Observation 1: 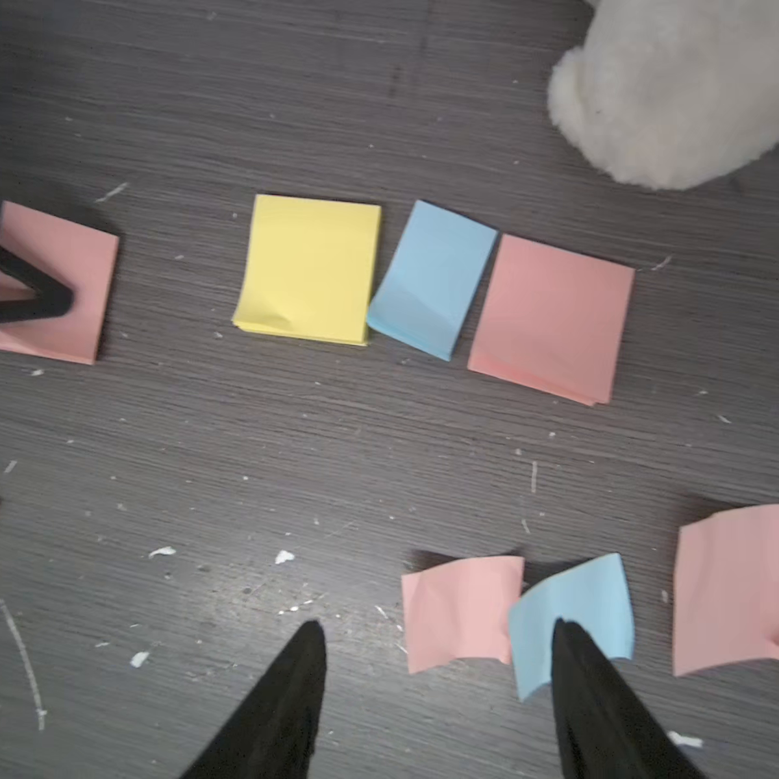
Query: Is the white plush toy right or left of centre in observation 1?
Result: right
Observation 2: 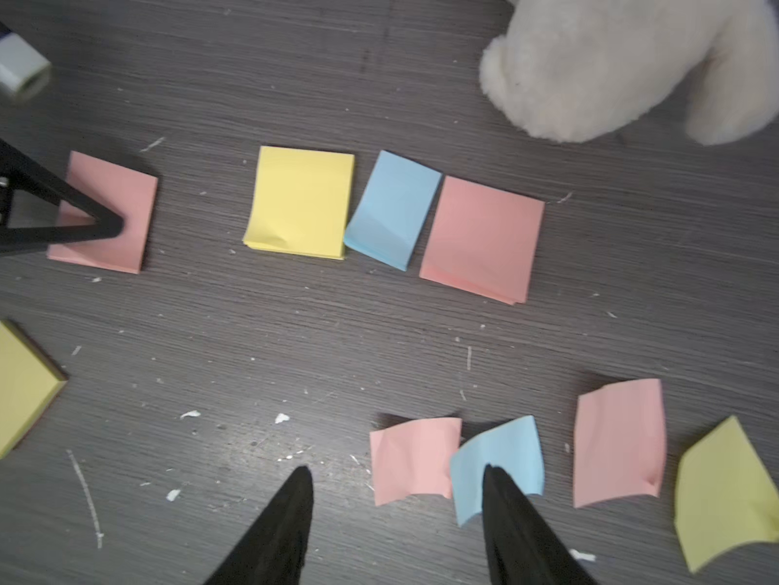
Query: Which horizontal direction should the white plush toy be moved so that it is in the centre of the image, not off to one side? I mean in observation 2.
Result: left
